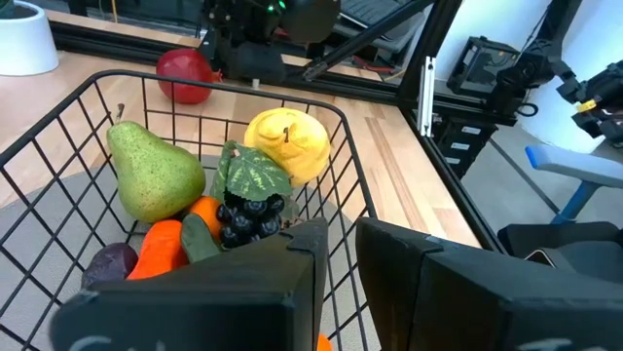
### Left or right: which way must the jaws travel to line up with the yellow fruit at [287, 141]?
Should be left.

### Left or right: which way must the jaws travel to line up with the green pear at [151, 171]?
Should be left.

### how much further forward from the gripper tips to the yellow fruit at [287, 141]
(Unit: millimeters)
That'd be 159 millimeters.

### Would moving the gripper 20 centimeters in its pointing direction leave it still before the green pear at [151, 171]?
No.

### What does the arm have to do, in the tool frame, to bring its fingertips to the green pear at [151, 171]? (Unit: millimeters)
Shift 140 millimeters to the left, 24 millimeters down and 139 millimeters forward.

